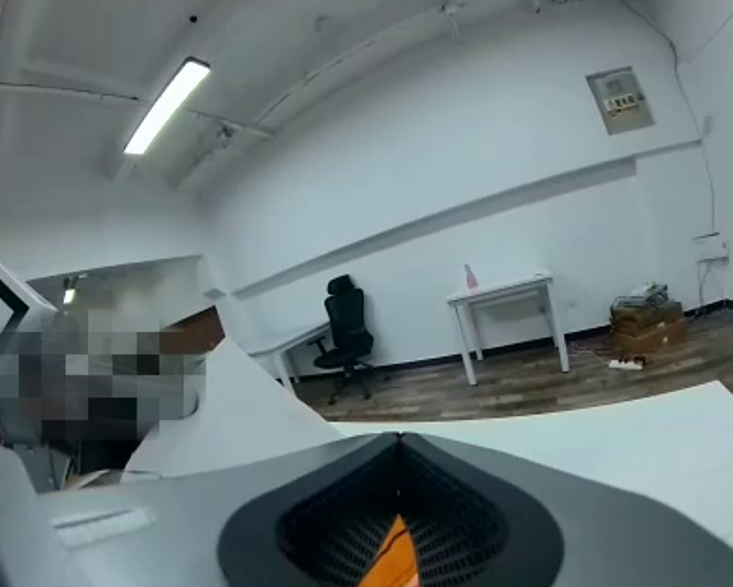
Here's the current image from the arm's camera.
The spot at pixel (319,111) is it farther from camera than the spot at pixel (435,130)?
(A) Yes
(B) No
A

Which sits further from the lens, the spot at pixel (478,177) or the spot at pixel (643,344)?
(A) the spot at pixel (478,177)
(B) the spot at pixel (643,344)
A

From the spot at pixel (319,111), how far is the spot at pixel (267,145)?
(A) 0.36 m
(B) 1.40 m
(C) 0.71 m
C

